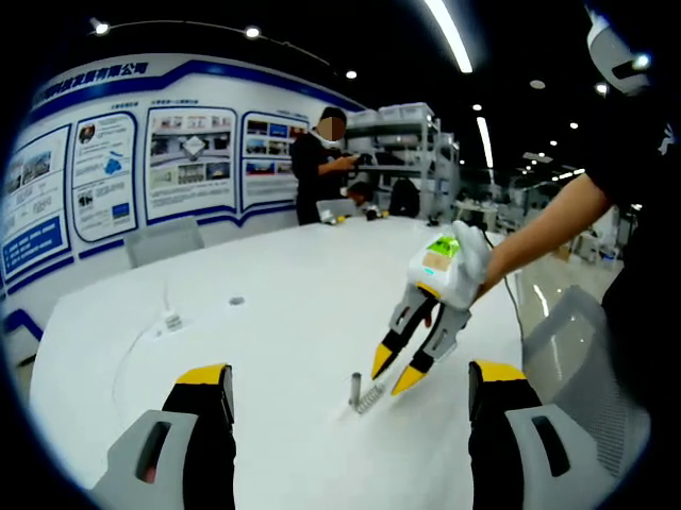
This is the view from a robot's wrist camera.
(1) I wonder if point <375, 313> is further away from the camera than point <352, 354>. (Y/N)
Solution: Y
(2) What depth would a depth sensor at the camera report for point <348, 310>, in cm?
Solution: Approx. 47.9 cm
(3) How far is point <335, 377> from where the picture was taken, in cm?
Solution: Approx. 29.9 cm
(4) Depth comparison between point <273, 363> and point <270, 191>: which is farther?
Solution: Point <270, 191>
